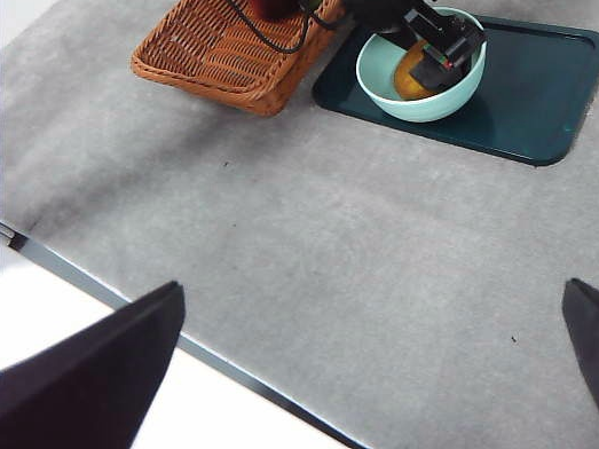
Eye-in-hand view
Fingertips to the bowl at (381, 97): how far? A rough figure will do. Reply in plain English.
The separation between the fingertips and the bowl at (381, 97) measures 0.37 m.

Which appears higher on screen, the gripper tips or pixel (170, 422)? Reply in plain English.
In the image, the gripper tips appear higher than pixel (170, 422).

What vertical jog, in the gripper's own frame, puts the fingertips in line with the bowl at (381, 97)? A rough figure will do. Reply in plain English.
The up/down offset of the bowl at (381, 97) from the tool axis, in the end effector's frame, is 0.04 m down.

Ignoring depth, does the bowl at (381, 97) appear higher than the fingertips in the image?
Yes.

